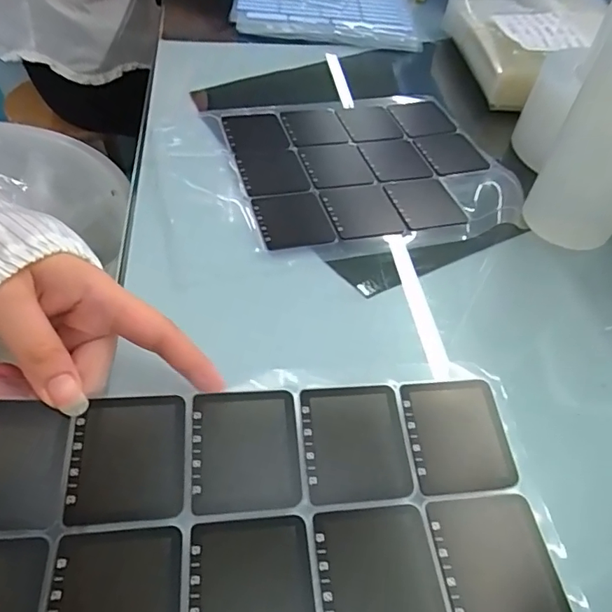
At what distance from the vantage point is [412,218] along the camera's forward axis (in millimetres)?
372

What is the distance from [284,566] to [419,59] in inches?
21.15

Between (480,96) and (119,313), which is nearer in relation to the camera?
(119,313)

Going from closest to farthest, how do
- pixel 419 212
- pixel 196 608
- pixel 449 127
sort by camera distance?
pixel 196 608 → pixel 419 212 → pixel 449 127

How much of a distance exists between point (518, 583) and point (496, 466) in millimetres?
67

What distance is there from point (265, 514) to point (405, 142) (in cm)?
33.6

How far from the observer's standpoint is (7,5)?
0.786 meters

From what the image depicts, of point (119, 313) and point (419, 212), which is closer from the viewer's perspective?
point (119, 313)

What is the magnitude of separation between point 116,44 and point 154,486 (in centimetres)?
88.9

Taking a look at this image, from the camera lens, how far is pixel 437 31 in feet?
1.997

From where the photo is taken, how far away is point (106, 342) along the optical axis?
0.252 meters

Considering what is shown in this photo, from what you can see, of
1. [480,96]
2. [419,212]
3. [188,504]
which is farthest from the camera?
[480,96]

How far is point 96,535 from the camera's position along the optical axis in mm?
212

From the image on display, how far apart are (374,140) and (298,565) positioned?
34.3cm

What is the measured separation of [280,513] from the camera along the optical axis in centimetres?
22.5

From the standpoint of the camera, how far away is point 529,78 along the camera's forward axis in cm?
45.8

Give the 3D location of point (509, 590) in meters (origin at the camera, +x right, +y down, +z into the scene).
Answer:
(0.086, 0.121, 0.214)

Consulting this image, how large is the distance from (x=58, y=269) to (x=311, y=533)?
0.167 m

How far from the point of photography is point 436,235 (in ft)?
1.197

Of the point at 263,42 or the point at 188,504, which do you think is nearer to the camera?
the point at 188,504

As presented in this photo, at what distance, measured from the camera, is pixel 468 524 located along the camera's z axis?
0.229 metres

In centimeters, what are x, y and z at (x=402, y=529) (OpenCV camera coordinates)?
(4.3, 10.0, 22.6)

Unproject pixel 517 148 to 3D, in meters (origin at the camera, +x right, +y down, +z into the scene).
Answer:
(0.192, -0.144, 0.458)
